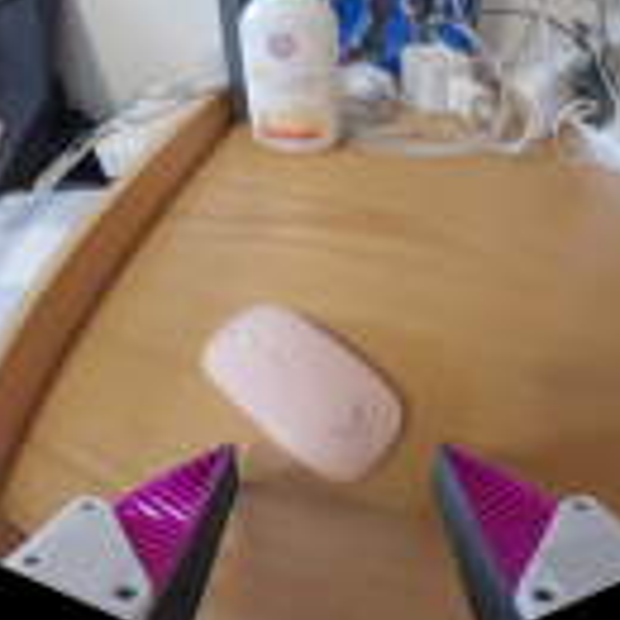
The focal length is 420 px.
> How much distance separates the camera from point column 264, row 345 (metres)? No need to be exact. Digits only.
0.24
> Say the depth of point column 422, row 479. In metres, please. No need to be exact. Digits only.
0.20
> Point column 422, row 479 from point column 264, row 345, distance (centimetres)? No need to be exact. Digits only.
11
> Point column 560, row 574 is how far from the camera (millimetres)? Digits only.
65
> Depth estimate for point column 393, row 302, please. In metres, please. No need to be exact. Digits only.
0.27
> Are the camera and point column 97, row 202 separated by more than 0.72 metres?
no
